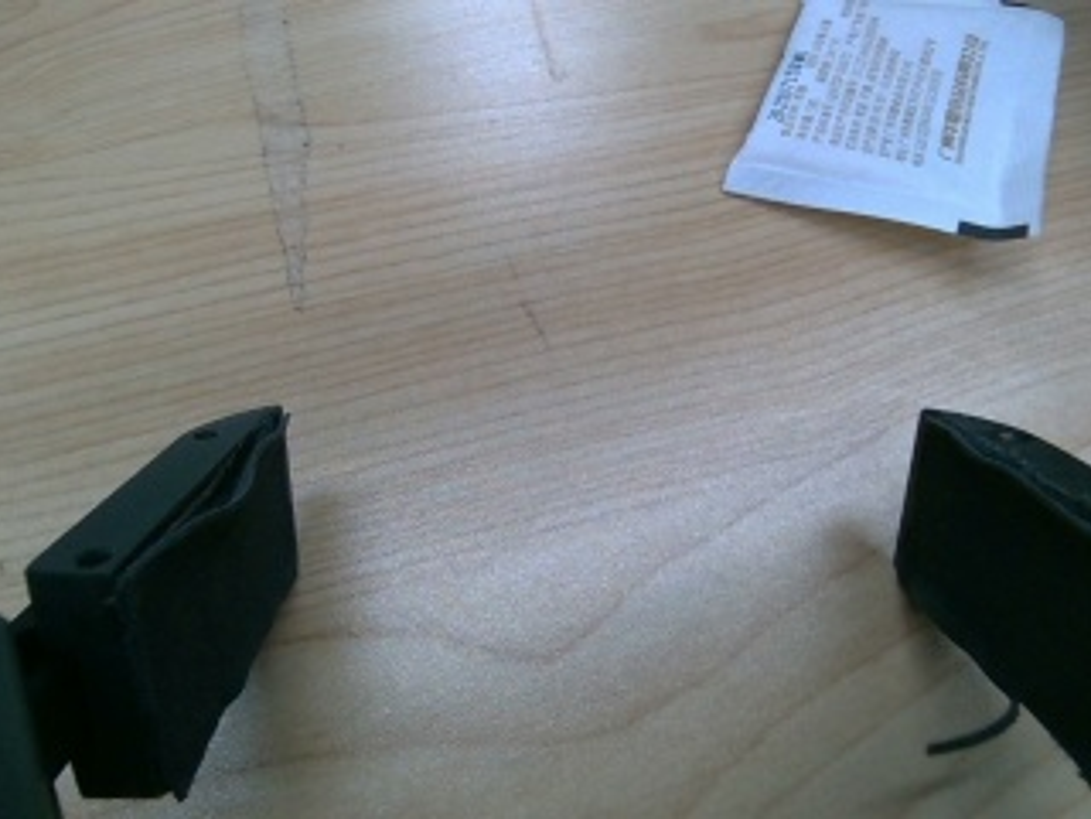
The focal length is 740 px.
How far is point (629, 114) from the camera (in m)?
0.143
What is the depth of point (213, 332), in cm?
12.0
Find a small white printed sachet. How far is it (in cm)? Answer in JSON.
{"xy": [905, 114], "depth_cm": 13.4}
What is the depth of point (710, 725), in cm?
9.3
